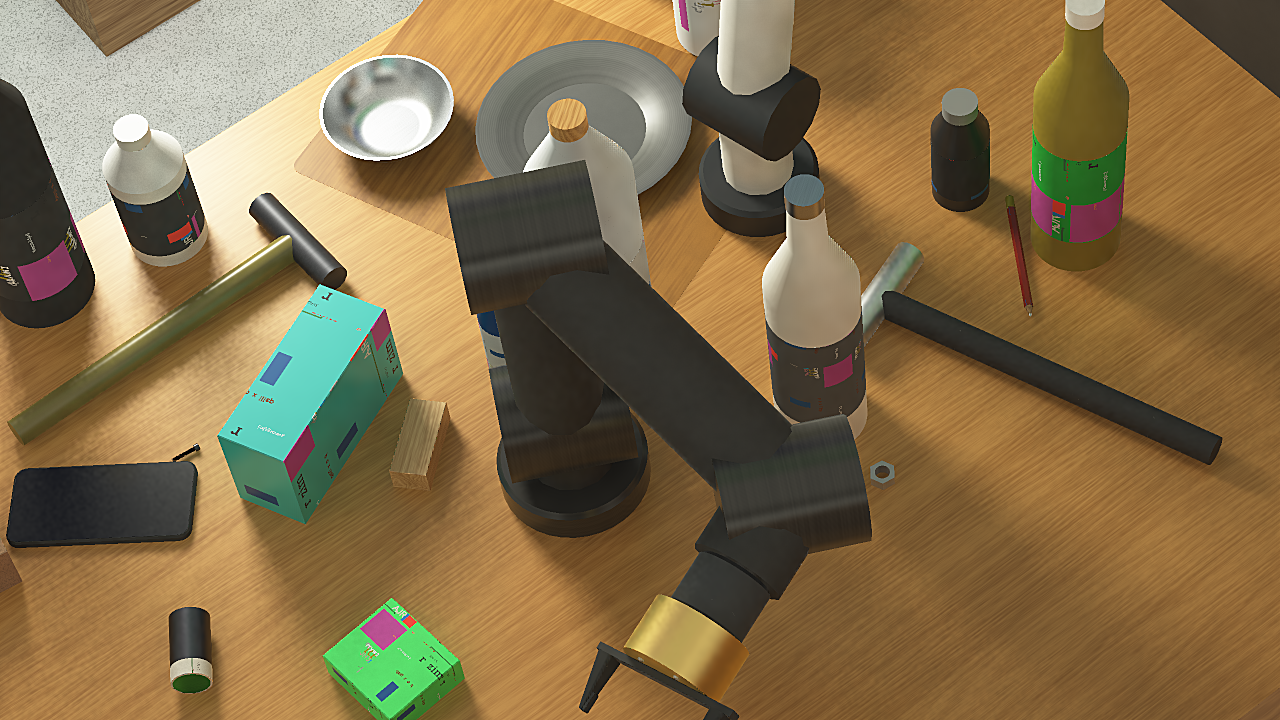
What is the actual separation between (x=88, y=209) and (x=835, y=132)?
148.0cm

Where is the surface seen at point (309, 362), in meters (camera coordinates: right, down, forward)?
(-0.268, 0.002, 2.487)

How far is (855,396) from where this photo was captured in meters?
2.464

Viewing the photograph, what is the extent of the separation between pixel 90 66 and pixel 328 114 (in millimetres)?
1386

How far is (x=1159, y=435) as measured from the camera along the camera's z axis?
8.085 ft

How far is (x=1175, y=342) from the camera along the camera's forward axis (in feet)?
8.320

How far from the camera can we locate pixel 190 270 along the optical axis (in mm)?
2672

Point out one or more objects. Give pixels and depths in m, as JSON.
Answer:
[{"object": "battery", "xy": [190, 650], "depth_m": 2.417}]

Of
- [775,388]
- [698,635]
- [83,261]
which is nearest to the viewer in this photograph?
[698,635]

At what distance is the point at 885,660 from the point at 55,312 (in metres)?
0.785

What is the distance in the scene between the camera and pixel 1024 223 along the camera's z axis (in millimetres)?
2619

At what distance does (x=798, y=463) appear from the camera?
2.175 metres

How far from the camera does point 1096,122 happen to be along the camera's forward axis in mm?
2429

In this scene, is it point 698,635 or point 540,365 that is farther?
point 540,365

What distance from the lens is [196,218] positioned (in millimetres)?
2659

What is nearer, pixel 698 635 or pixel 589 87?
pixel 698 635

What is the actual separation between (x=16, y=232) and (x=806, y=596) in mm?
719

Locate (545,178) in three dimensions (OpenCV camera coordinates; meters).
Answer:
(-0.067, -0.128, 2.173)
